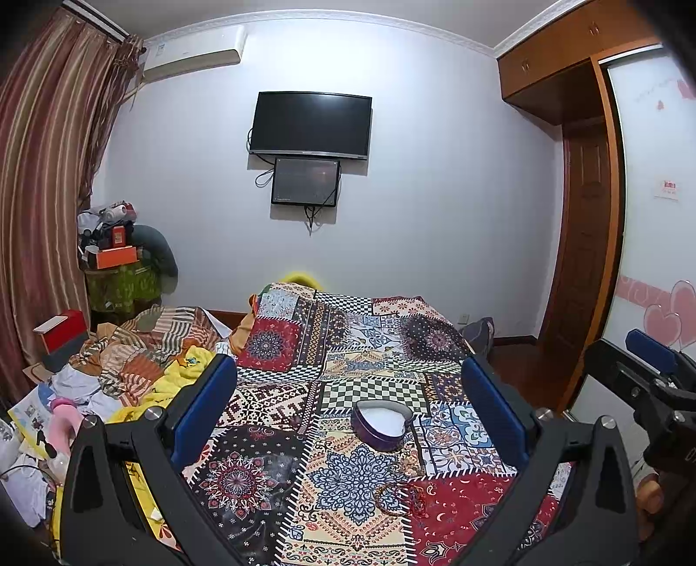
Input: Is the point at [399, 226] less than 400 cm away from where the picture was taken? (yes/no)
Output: yes
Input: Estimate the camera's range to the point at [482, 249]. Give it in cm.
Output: 179 cm
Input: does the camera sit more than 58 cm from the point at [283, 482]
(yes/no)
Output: no
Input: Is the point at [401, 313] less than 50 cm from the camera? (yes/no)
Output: no
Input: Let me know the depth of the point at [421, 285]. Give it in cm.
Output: 182 cm
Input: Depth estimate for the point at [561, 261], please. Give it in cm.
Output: 171 cm
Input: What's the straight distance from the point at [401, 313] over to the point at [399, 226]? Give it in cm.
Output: 83 cm
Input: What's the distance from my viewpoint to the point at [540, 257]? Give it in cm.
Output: 185 cm
